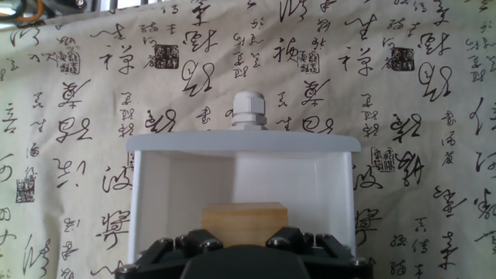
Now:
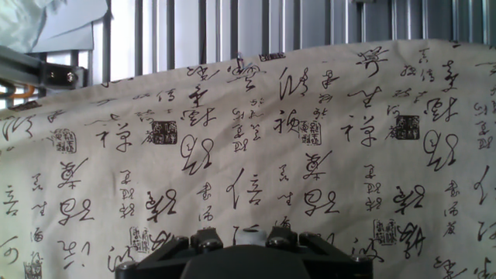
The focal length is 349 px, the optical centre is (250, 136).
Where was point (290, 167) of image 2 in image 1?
[288, 93]
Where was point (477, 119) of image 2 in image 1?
[469, 54]
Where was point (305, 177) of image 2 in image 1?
[304, 103]
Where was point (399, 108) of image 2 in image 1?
[394, 41]
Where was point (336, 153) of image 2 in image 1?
[334, 81]
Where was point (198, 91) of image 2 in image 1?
[201, 5]
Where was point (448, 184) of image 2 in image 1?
[444, 113]
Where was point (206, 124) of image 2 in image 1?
[207, 50]
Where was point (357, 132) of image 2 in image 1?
[354, 62]
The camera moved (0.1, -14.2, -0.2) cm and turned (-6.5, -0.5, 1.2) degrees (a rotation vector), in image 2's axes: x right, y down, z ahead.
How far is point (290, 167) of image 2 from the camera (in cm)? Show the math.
Match in image 1: (288, 93)
Lens distortion: small
Corrected for the turn = (288, 93) rotated by (6.5, 0.5, -1.2) degrees = (291, 51)
Parallax in y = 51 - 167 = -116 px
Pixels from centre = 51 - 136 = -85 px
Depth = (focal length * move down - pixels from centre * move ahead) / parallax = (349 * (-14.2) - (-85) * (-0.2)) / (-116) = (-4955.8 - 17) / (-116) = -4972.8 / (-116) = 42.9 cm
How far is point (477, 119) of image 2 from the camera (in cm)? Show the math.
Match in image 1: (469, 54)
Lens distortion: small
Corrected for the turn = (469, 54) rotated by (6.5, 0.5, -1.2) degrees = (479, 5)
Parallax in y = 5 - 119 = -114 px
Pixels from centre = 5 - 136 = -131 px
Depth = (focal length * move down - pixels from centre * move ahead) / parallax = (349 * (-14.2) - (-131) * (-0.2)) / (-114) = (-4955.8 - 26.2) / (-114) = -4982 / (-114) = 43.7 cm
